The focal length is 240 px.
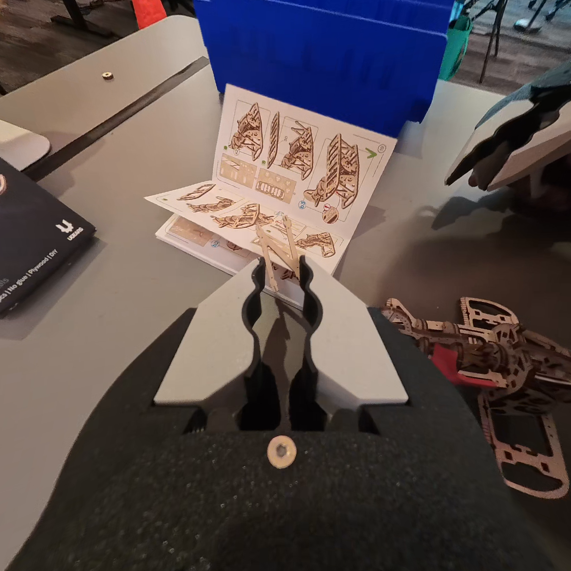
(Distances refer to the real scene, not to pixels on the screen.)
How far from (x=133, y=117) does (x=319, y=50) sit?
0.807 feet

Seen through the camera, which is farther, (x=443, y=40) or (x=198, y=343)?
(x=443, y=40)

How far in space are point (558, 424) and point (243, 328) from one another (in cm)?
23.4

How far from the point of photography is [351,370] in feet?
0.23

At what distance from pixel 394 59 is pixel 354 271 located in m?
0.23

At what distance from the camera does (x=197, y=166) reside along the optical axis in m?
0.28

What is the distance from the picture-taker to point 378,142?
19.9cm

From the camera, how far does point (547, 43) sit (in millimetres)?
2188

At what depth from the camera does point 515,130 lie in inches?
8.32

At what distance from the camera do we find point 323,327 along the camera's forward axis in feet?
0.28

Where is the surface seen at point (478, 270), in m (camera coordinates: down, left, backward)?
(-0.014, -0.180, -0.223)

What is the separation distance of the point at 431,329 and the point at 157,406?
171mm

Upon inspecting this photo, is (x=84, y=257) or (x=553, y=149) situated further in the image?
(x=84, y=257)

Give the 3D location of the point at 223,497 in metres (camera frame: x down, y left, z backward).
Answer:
(0.038, 0.011, -0.043)

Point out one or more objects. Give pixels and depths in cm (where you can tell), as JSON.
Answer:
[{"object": "blue bin", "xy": [324, 55], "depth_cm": 26.5}, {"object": "open instruction booklet", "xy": [293, 172], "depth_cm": 23.1}, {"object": "half-built wooden model", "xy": [494, 355], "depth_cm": 15.0}, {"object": "small wooden ring", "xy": [107, 75]}, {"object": "black kit box", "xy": [31, 235], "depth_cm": 17.9}]

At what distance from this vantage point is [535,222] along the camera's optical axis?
0.25 metres

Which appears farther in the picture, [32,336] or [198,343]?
[32,336]

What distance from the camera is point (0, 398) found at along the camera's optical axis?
0.527ft
